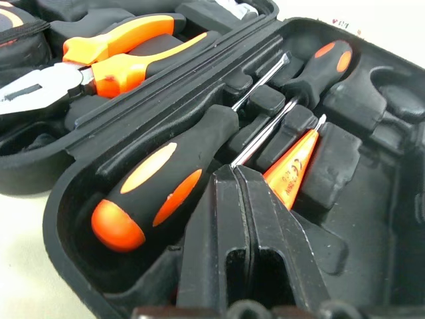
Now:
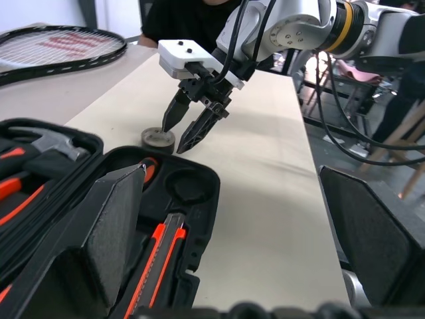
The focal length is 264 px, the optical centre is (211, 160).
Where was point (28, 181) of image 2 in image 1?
[181, 26]
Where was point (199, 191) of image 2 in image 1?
[423, 106]
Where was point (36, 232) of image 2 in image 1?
[203, 84]
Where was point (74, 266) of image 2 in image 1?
on the gripper
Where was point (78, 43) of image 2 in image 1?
out of view
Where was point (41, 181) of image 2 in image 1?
[196, 33]
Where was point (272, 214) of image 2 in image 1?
out of view
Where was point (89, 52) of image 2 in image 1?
out of view
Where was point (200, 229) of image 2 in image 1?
out of view
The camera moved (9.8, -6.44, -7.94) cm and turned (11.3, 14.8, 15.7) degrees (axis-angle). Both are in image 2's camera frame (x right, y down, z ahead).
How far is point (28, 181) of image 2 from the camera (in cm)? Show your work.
In image 1: (181, 26)
Lens distortion: small
Corrected for the turn = (181, 26) rotated by (-11.3, -14.8, -15.7) degrees = (84, 100)
Disparity in y = 100 − 181 = -81 px
Pixels from centre = 100 − 160 = -60 px
Depth = (focal length × move down − pixels from centre × move ahead) / disparity = (264 × (-6.44) − (-60) × (-7.94)) / (-81) = (-1700.16 − 476.4) / (-81) = -2176.56 / (-81) = 26.9 cm
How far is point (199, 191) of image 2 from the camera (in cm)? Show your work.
In image 1: (423, 106)
Lens distortion: small
Corrected for the turn = (423, 106) rotated by (-11.3, -14.8, -15.7) degrees = (313, 125)
Disparity in x = 313 − 199 = 114 px
Pixels from centre = 313 − 211 = 102 px
Depth = (focal length × move right − pixels from centre × move ahead) / disparity = (264 × 9.8 − 102 × (-7.94)) / 114 = (2587.2 − (-809.88)) / 114 = 3397.08 / 114 = 29.8 cm
